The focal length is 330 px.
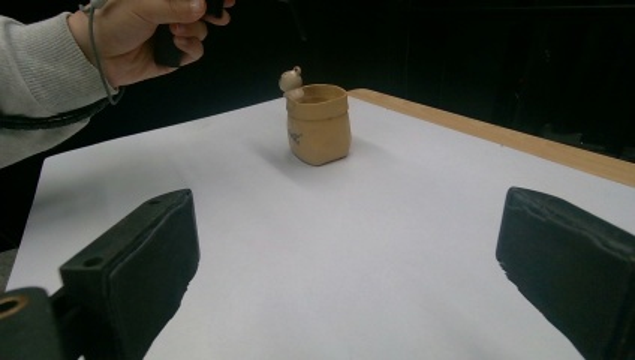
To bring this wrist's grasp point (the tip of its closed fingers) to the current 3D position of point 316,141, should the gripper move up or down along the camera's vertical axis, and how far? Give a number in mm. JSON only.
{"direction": "up", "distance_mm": 50}

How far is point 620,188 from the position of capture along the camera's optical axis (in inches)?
11.87

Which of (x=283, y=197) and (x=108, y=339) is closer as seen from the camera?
(x=108, y=339)

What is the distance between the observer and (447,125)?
508 millimetres

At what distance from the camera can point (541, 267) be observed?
0.240 ft

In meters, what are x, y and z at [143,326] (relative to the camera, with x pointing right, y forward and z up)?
(-0.035, 0.065, -0.030)

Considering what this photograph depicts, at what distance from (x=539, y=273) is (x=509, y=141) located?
0.433 m

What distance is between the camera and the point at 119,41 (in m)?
0.286

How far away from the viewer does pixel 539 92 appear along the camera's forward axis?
51.70 inches

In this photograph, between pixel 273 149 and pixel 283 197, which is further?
pixel 273 149

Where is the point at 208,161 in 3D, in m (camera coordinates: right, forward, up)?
(-0.141, 0.425, 0.024)

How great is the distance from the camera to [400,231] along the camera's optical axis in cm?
27.6

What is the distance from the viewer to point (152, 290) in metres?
0.068

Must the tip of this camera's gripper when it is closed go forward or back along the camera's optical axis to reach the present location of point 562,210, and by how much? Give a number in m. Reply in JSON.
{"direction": "back", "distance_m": 0.042}

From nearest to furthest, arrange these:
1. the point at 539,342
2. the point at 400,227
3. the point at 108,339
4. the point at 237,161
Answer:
1. the point at 108,339
2. the point at 539,342
3. the point at 400,227
4. the point at 237,161

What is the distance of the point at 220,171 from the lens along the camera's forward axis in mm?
398

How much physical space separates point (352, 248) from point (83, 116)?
0.300 meters

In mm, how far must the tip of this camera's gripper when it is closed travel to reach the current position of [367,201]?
209

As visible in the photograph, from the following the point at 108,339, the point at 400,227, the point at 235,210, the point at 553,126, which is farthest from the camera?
the point at 553,126

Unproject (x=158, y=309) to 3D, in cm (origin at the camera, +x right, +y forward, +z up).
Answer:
(-3.4, 7.0, -2.8)

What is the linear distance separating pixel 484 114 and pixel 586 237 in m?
1.564

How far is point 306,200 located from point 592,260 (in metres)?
0.275

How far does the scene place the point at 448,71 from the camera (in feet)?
4.581

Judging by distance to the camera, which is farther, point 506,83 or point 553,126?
point 553,126

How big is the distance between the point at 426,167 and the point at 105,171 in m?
0.403

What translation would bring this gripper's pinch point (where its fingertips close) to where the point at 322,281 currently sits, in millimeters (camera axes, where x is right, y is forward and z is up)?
(-5, 124, -67)

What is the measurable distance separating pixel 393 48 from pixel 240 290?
138.4 centimetres
